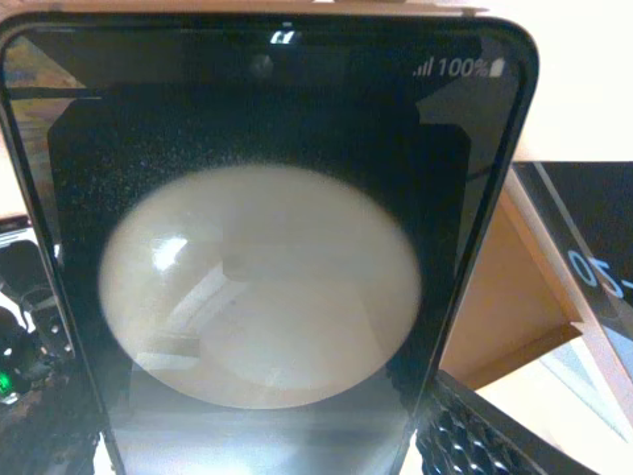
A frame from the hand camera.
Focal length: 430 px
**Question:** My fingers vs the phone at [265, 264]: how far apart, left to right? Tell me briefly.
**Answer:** That's 0.1 cm to the right.

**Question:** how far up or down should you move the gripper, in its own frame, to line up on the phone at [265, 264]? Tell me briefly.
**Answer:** Shift 3.7 cm up to line up.

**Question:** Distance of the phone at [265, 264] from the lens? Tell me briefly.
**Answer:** About 7.1 cm.

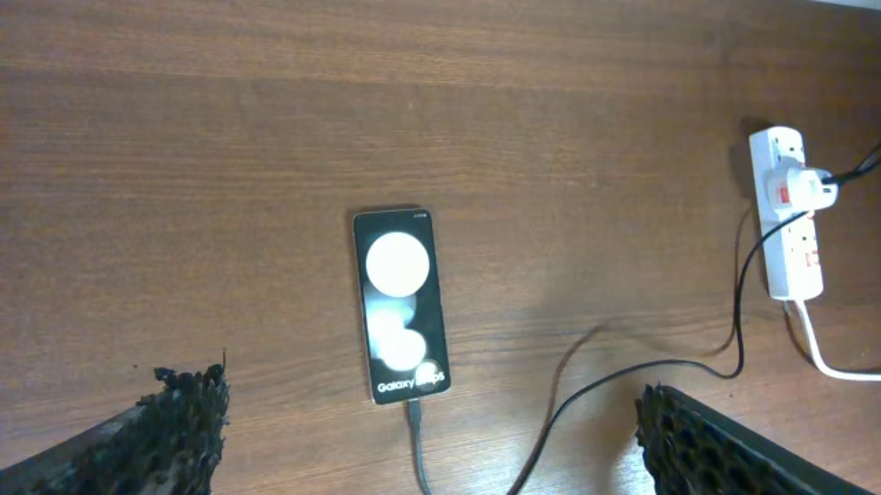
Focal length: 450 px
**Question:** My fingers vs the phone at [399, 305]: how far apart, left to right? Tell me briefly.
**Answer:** That's 3.6 cm to the left.

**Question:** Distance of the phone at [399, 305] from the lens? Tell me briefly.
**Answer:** About 39.4 cm.

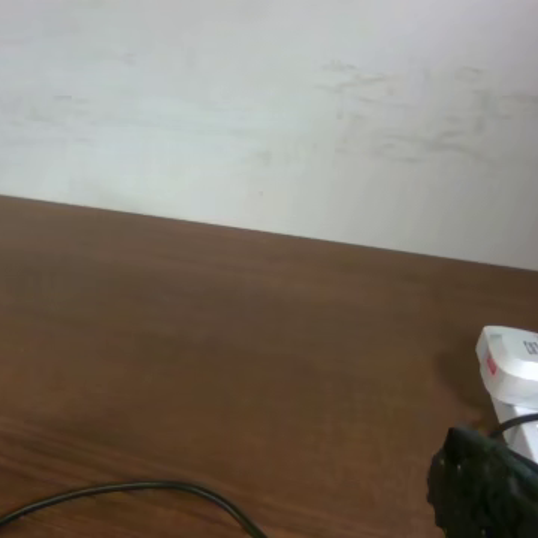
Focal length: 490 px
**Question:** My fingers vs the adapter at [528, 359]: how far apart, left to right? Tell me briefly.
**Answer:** That's 21.3 cm to the right.

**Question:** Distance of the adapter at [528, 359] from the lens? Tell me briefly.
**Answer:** About 32.5 cm.

